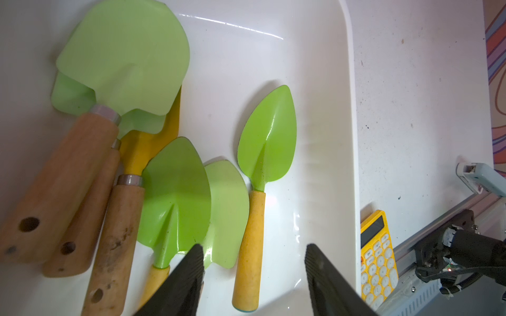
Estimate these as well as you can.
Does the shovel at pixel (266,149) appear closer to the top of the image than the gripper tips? Yes.
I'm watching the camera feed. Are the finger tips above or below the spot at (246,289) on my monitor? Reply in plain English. The finger tips appear above the spot at (246,289) in the image.
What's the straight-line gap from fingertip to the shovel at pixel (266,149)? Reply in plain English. The shovel at pixel (266,149) is located 11.3 cm from the end effector's fingertips.
